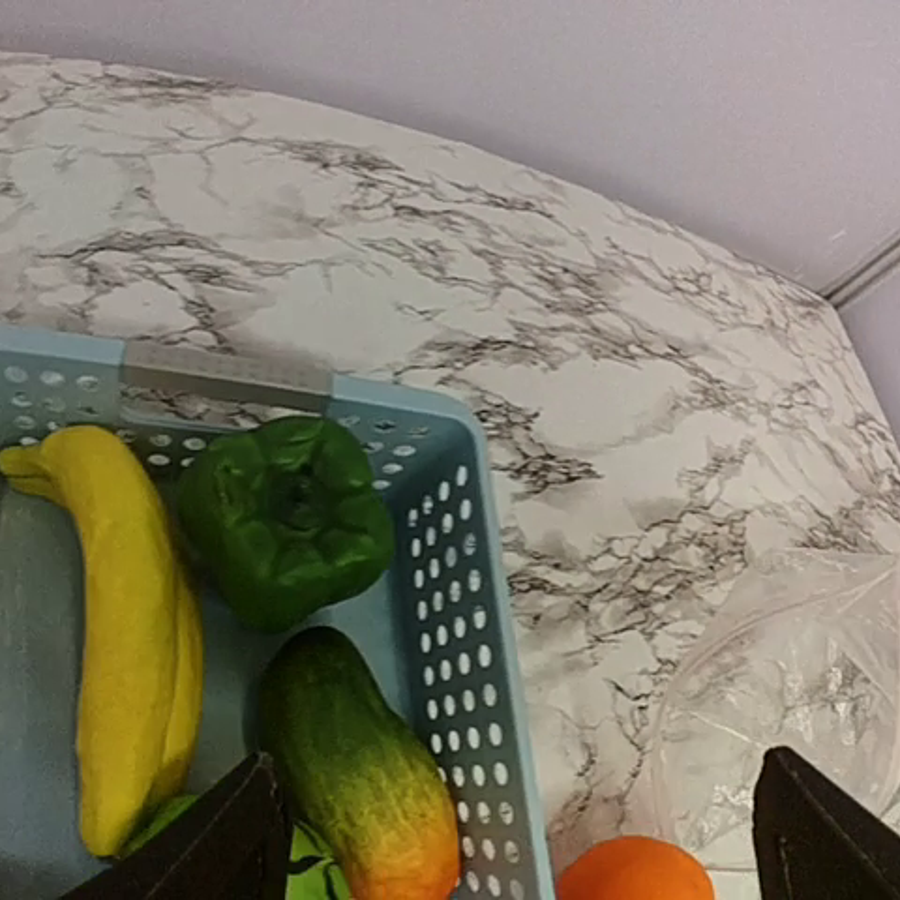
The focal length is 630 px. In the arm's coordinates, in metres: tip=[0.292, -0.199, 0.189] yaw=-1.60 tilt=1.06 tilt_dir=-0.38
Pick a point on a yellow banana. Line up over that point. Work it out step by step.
Yellow banana: pixel (141, 655)
Spot straight below the gripper: (321, 787)
Error right in the picture ≈ -0.066 m
Error up in the picture ≈ 0.033 m
Picture right, in the arm's axes = (cos(yaw), sin(yaw)) = (cos(-1.60), sin(-1.60)) = (-0.029, -1.000)
Picture up, in the arm's axes = (-sin(yaw), cos(yaw)) = (1.000, -0.029)
Move = error right × picture right + error up × picture up = -0.066 × (-0.029, -1.000) + 0.033 × (1.000, -0.029) = (0.035, 0.065) m
New position = tip + move = (0.292, -0.199) + (0.035, 0.065) = (0.327, -0.134) m
Distance to move = √(0.035² + 0.065²) = 0.074 m
Lined up before the move (within 0.02 m)? 0.074 ≥ 0.02, so no
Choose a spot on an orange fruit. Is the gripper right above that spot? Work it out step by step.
Orange fruit: pixel (597, 872)
Spot straight below the gripper: (321, 787)
Error right in the picture ≈ 0.117 m
Error up in the picture ≈ -0.035 m
Picture right, in the arm's axes = (cos(yaw), sin(yaw)) = (cos(-1.60), sin(-1.60)) = (-0.029, -1.000)
Picture up, in the arm's axes = (-sin(yaw), cos(yaw)) = (1.000, -0.029)
Move = error right × picture right + error up × picture up = 0.117 × (-0.029, -1.000) + (-0.035) × (1.000, -0.029) = (-0.038, -0.116) m
New position = tip + move = (0.292, -0.199) + (-0.038, -0.116) = (0.254, -0.315) m
Distance to move = √((-0.038)² + (-0.116)²) = 0.122 m
Lined up (within 0.02 m)? 0.122 ≥ 0.02, so no
